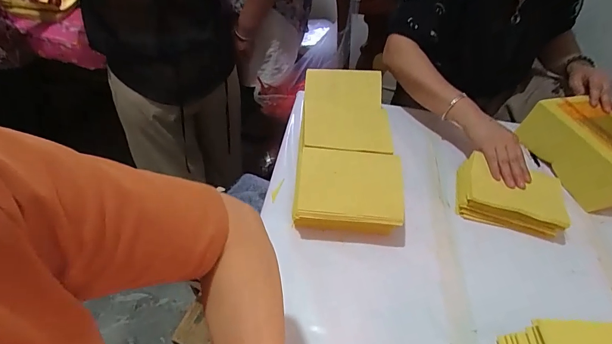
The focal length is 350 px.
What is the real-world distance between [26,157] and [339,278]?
44.8cm

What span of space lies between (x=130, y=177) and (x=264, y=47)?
1149 mm

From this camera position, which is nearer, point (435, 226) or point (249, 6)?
point (435, 226)

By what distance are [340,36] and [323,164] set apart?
0.860 m

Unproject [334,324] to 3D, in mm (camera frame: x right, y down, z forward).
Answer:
(41, 219, 502)

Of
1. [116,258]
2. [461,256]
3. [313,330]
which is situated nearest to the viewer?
[116,258]

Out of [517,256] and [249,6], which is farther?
[249,6]

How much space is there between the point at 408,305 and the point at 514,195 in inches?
11.44

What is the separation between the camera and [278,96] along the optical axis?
4.344 ft

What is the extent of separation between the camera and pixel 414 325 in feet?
1.616

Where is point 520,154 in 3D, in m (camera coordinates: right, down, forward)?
(0.404, -0.033, 0.659)

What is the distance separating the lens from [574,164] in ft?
2.266

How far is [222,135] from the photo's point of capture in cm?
123.1

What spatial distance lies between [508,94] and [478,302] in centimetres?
72.3

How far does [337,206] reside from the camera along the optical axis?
533 mm

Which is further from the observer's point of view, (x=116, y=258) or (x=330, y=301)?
(x=330, y=301)

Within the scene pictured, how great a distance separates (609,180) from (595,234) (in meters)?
0.099

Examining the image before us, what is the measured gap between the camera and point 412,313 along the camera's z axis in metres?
0.504

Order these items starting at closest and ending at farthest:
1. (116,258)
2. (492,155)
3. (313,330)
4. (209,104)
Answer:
1. (116,258)
2. (313,330)
3. (492,155)
4. (209,104)

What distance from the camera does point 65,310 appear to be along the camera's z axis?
0.640 ft

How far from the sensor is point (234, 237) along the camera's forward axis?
28.0 cm

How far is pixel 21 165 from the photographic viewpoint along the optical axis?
0.170m

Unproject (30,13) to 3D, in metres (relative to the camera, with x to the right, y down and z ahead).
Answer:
(-0.935, -0.539, 1.188)
